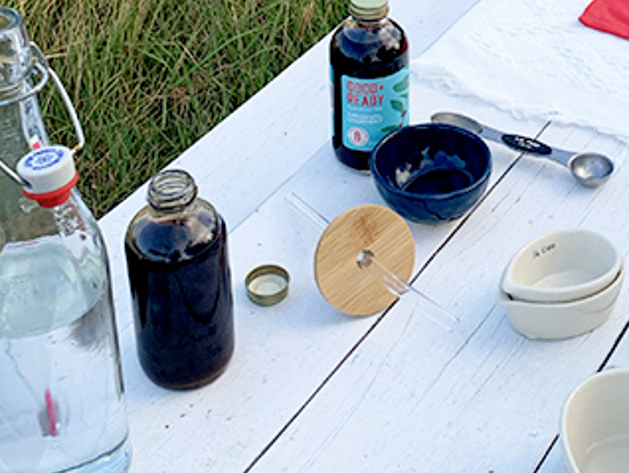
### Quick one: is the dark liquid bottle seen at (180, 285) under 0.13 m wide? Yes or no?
yes

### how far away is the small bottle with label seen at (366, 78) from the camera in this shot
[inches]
49.4 in

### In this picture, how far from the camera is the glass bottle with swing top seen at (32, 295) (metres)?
1.019 m

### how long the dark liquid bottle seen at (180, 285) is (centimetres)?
12.3 cm

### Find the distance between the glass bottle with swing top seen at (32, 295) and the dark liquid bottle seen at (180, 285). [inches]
3.4 in

